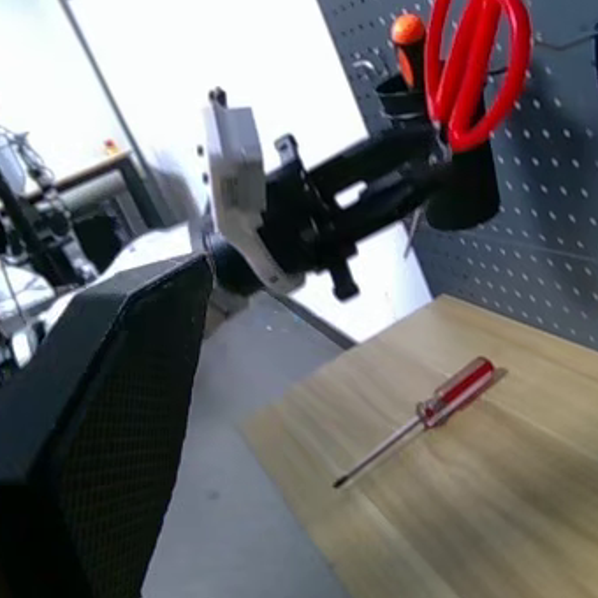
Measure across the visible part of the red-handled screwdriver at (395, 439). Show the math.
Physical size ≈ 17.6 cm
Edges: (334, 487), (493, 365)
Apparent size = √((493 − 334)² + (487 − 365)²) = 200 px
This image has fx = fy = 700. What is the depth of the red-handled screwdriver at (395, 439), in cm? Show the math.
Depth = focal length × physical size ÷ apparent size = 700 × 17.6 ÷ 200 = 61.6 cm
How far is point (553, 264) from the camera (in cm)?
60.5
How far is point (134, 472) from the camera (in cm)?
7.2
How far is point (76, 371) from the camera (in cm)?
6.6
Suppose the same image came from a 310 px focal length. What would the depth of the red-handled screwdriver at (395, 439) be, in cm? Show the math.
Depth = focal length × physical size ÷ apparent size = 310 × 17.6 ÷ 200 = 27.3 cm
